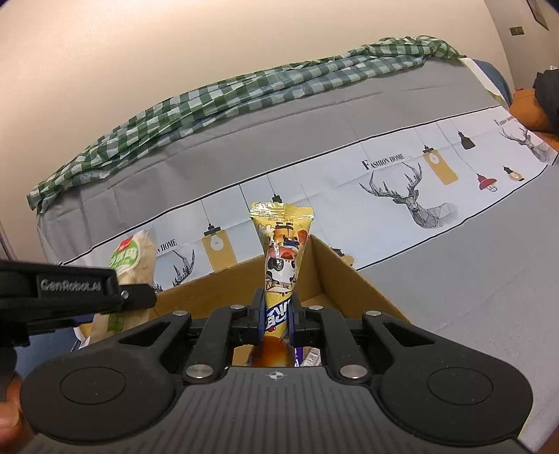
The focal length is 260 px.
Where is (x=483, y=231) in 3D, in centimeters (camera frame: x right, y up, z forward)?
(43.0, 0.6, 42.2)

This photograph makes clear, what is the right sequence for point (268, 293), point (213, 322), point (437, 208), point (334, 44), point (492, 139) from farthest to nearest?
point (334, 44)
point (492, 139)
point (437, 208)
point (268, 293)
point (213, 322)

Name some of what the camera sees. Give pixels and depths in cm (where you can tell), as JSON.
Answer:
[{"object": "purple packet", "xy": [300, 358]}, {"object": "yellow cone-shaped snack pack", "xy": [281, 258], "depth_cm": 13.0}, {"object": "sachima pack", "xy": [131, 269], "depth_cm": 17.6}]

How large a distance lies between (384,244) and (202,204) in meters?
0.423

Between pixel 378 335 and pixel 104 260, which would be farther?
pixel 104 260

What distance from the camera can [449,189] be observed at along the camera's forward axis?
0.560 meters

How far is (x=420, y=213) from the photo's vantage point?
547 millimetres

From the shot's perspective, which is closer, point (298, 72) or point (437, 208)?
point (437, 208)

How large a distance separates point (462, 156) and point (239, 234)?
664 mm

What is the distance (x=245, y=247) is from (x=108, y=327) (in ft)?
1.498

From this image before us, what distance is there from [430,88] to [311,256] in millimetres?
750

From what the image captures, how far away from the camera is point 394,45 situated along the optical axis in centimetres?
66.0

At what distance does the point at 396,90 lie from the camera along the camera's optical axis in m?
0.650

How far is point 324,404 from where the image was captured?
0.150 feet

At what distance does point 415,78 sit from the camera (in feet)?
2.173

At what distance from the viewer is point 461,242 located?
42.7 cm

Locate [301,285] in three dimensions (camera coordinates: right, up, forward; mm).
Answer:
(36, -79, 398)

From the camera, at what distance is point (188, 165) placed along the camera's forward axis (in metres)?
0.593
